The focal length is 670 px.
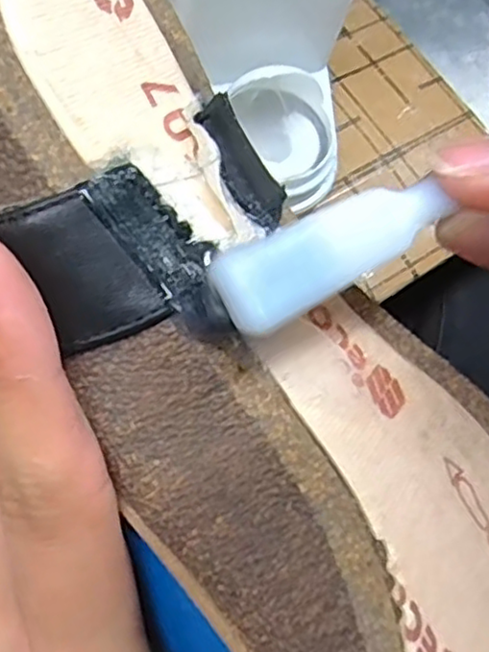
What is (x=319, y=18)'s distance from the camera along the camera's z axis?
1.139 feet

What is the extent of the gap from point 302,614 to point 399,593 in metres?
0.018

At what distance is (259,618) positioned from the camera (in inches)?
4.35

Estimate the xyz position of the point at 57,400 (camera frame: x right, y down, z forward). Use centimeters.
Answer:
(-2.9, 1.2, 10.4)

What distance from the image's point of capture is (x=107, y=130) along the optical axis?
0.366 ft

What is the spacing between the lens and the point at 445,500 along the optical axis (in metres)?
0.132

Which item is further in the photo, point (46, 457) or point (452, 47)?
point (452, 47)

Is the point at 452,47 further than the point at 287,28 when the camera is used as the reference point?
Yes

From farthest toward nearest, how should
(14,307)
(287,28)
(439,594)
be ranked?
(287,28)
(439,594)
(14,307)

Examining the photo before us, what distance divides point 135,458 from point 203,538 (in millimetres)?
17

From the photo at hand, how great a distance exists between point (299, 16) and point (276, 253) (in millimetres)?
285

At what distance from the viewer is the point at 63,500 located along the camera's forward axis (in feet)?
0.347

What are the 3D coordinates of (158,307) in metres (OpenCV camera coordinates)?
(-0.014, -0.003, 0.110)

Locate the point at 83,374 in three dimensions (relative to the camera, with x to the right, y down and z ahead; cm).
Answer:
(-2.8, 0.8, 11.4)

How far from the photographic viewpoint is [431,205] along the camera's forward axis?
0.388 feet

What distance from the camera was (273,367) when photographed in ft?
0.394

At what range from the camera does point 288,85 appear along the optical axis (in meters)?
0.366

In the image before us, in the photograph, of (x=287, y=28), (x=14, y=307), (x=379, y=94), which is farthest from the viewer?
(x=379, y=94)

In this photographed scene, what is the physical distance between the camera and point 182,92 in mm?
127

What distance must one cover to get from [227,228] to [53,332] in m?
0.038

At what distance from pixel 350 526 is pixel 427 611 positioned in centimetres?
2.0

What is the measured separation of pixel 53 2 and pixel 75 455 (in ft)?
0.247

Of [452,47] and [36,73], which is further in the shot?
[452,47]
